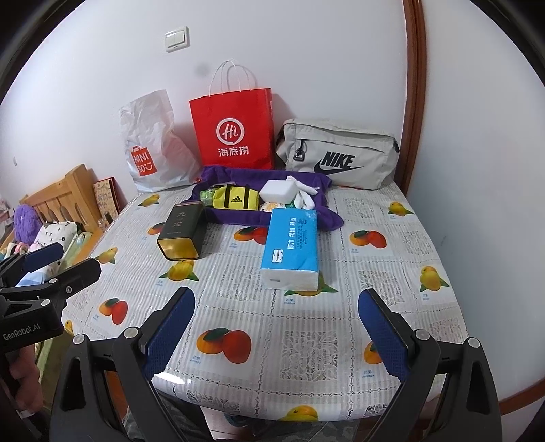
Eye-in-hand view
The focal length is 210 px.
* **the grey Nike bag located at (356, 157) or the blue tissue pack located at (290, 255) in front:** blue tissue pack
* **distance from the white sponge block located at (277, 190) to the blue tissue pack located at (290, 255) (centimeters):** 20.3
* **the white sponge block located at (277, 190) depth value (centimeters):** 47.5
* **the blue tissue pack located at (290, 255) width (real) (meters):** 0.084
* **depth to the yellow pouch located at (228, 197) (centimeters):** 48.9
